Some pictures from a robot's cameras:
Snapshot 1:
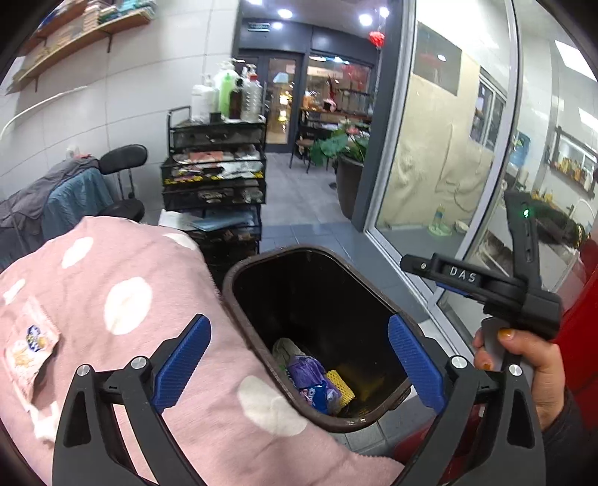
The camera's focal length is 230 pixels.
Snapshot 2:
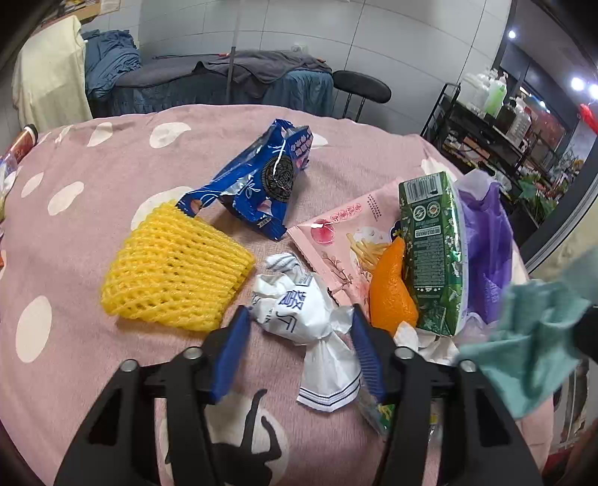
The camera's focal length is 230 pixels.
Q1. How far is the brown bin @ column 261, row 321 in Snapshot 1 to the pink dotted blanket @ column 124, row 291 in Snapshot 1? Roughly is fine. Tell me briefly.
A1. Approximately 31 centimetres.

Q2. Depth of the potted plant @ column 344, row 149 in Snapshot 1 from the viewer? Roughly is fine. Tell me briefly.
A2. 206 centimetres or so.

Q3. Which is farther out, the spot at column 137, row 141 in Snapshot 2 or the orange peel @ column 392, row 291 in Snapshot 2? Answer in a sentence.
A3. It's the spot at column 137, row 141 in Snapshot 2.

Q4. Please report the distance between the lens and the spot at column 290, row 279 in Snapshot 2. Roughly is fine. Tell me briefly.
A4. Approximately 12 centimetres.

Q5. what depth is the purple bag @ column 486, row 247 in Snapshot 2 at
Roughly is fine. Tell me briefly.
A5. Close to 15 centimetres.

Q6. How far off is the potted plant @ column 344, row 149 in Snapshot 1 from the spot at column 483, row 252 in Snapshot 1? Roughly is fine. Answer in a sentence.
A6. I get 162 centimetres.

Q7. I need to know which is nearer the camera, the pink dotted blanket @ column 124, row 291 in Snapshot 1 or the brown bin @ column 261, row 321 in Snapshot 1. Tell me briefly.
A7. the pink dotted blanket

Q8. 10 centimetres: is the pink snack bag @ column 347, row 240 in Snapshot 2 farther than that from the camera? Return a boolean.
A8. true

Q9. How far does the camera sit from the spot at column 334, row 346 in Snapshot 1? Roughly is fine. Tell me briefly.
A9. Roughly 48 centimetres from the viewpoint.

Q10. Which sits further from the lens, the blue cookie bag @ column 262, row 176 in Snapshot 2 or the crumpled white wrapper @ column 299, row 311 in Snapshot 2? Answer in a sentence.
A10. That would be the blue cookie bag.

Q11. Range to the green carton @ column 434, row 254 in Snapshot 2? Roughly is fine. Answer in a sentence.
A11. The depth is 14 centimetres.

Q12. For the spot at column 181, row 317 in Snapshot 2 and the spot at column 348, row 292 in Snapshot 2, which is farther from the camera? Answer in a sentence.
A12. The spot at column 348, row 292 in Snapshot 2 is deeper.

